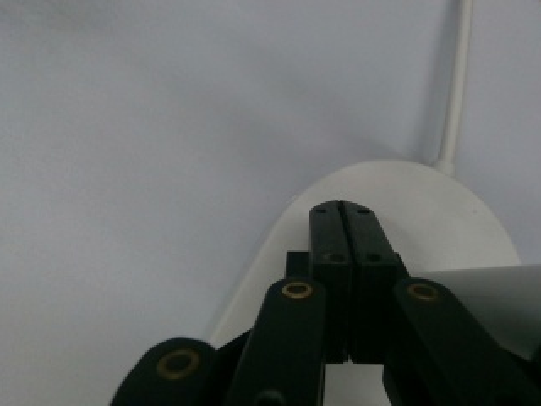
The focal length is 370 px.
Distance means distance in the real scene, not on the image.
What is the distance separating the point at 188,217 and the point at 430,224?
91 millimetres

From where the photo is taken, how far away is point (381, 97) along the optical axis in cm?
16.7

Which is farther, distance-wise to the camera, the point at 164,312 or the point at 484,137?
the point at 484,137

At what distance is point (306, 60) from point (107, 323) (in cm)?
13.3

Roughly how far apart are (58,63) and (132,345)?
4.33 inches

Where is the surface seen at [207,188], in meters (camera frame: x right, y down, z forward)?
(-0.024, -0.006, 0.145)

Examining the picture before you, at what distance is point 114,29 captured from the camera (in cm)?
15.4

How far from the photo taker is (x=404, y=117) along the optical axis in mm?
167

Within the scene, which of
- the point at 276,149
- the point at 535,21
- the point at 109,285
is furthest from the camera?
the point at 535,21

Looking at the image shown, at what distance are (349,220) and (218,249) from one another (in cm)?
6.4

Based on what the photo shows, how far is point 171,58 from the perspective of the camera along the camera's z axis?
0.155m

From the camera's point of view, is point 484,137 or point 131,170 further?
point 484,137

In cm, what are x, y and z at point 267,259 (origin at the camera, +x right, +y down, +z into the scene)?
(0.0, 1.5, 9.6)

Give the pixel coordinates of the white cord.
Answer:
(455, 88)

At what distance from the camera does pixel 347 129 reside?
0.160 meters

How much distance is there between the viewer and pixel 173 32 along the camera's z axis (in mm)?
158

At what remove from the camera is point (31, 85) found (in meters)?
0.144

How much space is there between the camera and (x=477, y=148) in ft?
0.554
